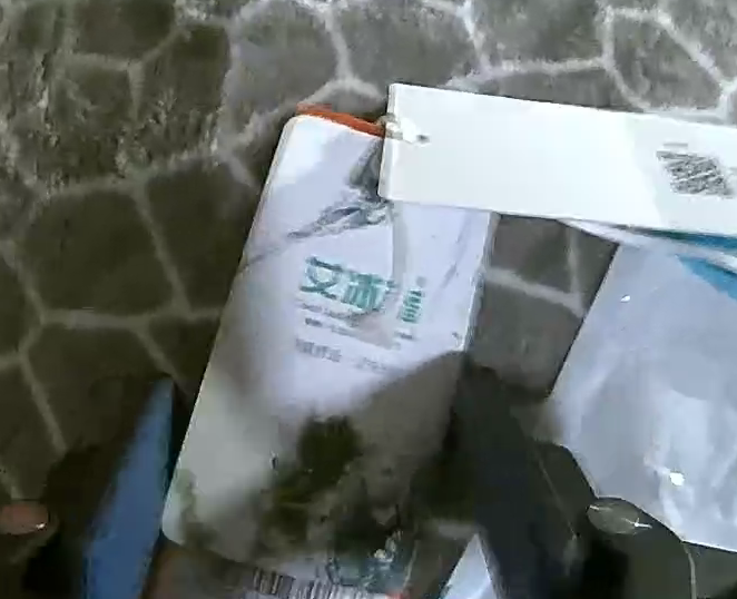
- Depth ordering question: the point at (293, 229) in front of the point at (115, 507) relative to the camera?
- no
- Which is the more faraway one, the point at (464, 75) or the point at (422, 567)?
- the point at (464, 75)
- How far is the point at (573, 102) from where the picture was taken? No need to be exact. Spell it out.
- one hundred forty-five millimetres
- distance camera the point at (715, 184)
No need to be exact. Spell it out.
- one hundred thirty-six millimetres
